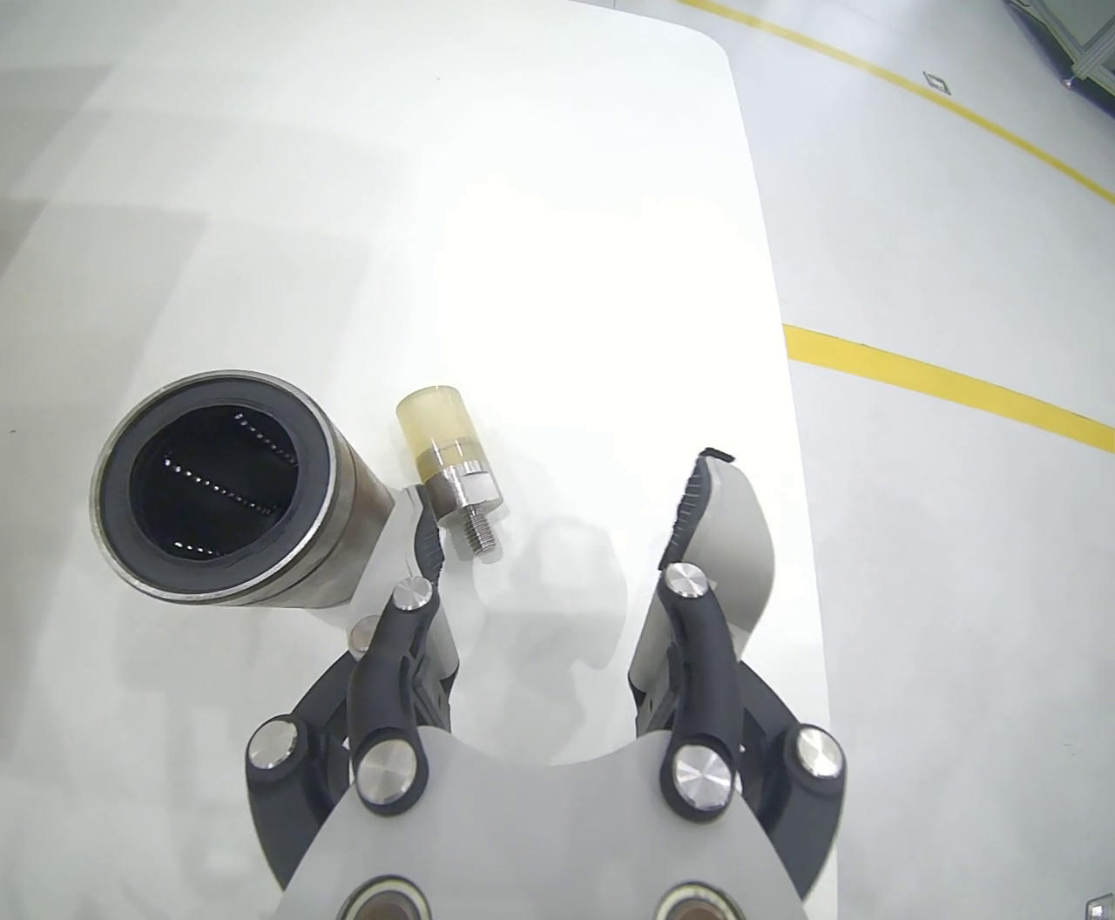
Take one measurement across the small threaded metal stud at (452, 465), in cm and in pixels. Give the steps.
Actual size ≈ 6.7 cm
Endpoints: (421, 389), (488, 555)
Apparent size = √((488 − 421)² + (555 − 389)²) = 179 px
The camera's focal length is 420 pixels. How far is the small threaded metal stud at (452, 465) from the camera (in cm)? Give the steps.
Depth = focal length × actual size / apparent size = 420 × 6.7 / 179 = 15.7 cm
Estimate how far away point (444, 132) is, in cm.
21.9
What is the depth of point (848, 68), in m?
1.49
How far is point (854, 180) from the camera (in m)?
1.28
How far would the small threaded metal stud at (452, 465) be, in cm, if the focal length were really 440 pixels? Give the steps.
Depth = focal length × actual size / apparent size = 440 × 6.7 / 179 = 16.5 cm
